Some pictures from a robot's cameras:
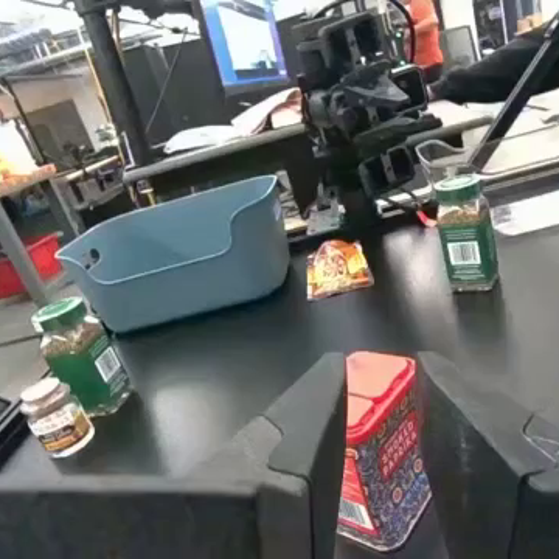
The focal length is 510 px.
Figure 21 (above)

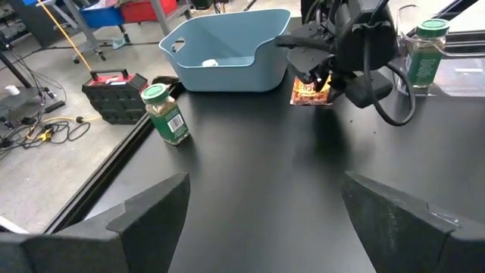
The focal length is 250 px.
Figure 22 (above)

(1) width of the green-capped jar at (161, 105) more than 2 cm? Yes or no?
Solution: Yes
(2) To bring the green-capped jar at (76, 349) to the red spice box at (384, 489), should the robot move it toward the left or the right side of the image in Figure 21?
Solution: Right
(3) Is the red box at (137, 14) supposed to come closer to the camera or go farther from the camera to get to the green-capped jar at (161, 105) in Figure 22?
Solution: Closer
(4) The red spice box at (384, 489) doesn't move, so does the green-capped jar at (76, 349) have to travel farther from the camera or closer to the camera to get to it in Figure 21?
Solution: Closer
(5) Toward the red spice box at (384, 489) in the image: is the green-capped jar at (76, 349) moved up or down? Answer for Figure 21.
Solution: Down
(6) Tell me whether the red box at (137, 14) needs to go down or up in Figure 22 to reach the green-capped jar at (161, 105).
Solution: Down
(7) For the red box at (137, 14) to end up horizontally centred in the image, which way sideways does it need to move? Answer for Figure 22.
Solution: Right
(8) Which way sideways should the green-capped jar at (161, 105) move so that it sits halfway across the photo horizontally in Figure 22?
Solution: Right
